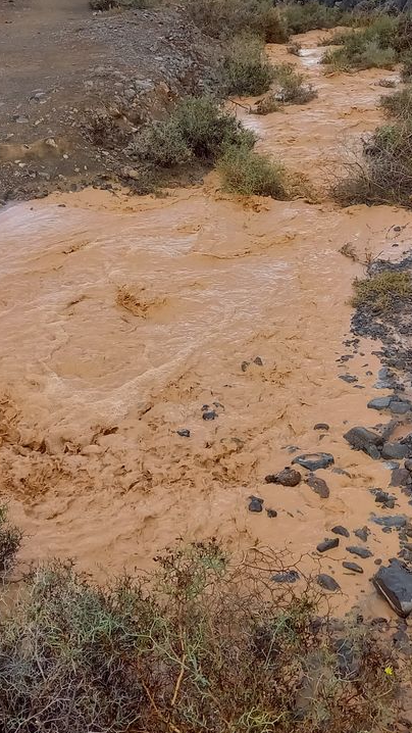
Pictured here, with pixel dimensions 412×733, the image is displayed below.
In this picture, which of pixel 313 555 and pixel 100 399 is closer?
pixel 313 555

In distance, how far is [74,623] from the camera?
2.62 m

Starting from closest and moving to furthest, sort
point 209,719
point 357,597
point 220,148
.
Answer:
1. point 209,719
2. point 357,597
3. point 220,148

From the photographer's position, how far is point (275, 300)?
262 inches

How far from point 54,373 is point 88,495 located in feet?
4.80

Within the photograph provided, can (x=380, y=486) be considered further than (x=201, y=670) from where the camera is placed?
Yes

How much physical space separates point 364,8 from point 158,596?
19.6 m

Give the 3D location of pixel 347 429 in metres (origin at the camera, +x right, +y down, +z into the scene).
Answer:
(0.92, 0.40, 4.82)

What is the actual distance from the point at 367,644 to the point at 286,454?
1684 mm

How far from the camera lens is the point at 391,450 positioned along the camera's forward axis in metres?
4.53

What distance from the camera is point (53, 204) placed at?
27.7ft

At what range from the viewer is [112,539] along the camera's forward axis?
4054 millimetres

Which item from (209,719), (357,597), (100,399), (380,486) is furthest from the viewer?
(100,399)

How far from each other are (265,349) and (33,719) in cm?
386

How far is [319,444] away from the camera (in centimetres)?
472

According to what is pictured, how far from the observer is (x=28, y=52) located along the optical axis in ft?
42.5

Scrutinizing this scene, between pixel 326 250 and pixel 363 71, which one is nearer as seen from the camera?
pixel 326 250

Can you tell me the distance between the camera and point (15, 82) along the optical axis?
1115 centimetres

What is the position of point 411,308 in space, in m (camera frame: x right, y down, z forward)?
(1.73, -0.49, 6.15)

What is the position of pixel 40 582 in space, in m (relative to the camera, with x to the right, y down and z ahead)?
(-0.67, 0.87, 3.02)

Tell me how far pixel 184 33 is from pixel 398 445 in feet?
39.9

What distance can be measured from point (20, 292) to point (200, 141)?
4.18 meters

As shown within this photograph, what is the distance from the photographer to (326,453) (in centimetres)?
462
